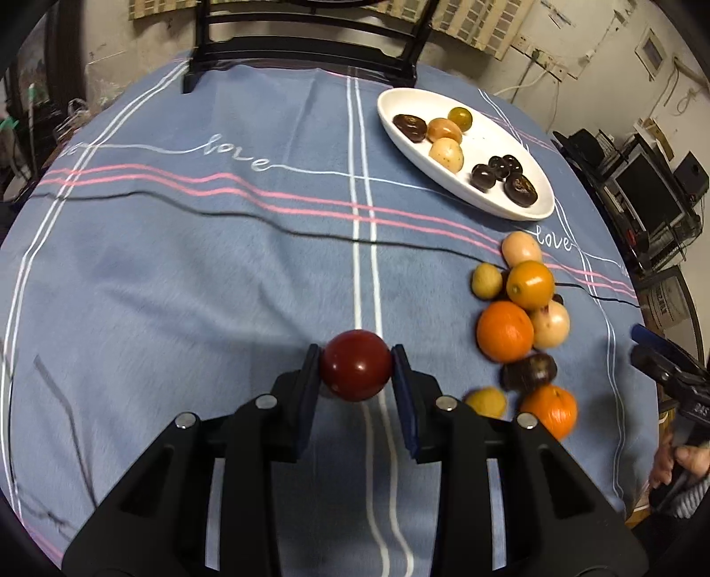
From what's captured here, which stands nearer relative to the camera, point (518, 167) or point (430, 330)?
point (430, 330)

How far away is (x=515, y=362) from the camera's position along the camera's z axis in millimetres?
161

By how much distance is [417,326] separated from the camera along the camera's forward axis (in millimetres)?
180

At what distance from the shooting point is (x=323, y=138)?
0.247 metres

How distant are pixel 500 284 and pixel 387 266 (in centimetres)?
9.0

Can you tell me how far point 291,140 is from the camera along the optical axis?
9.28 inches

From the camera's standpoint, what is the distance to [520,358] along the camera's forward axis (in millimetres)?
160

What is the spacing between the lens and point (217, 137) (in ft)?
0.697

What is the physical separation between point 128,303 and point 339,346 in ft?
0.440

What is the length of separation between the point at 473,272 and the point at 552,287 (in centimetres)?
7.0

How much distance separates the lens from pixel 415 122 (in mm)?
264

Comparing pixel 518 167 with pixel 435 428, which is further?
pixel 518 167

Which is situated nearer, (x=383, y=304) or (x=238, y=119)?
(x=383, y=304)

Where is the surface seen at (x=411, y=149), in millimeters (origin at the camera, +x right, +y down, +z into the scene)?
(52, -120, 224)

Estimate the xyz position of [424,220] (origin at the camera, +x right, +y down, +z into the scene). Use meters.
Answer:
(0.061, -0.053, 0.226)

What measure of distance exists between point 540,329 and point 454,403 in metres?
0.154

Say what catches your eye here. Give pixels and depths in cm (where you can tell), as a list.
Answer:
- black chair (306, 40)
- blue cloth (221, 266): 15.8 cm
- white oval plate (484, 138): 35.1 cm
- dark red round fruit (356, 372): 10.4 cm

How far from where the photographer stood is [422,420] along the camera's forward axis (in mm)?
74
